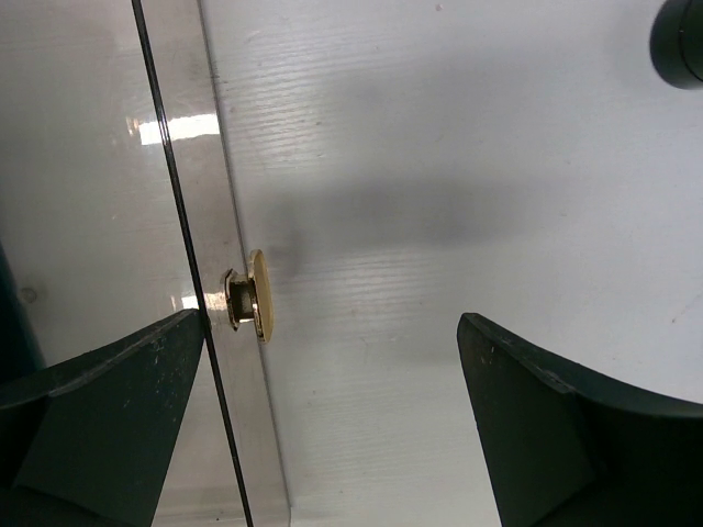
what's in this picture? a close-up of a pale, white-grey surface with a shiny gold knob on it, seen between two dark gripper fingers.
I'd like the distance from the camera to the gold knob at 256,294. 0.174 meters
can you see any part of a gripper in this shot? yes, its dark fingers are in view at the bottom.
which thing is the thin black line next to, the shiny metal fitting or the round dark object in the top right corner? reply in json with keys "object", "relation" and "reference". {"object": "thin black line", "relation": "next to", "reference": "shiny metal fitting"}
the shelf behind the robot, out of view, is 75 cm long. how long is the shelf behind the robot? 75 cm long
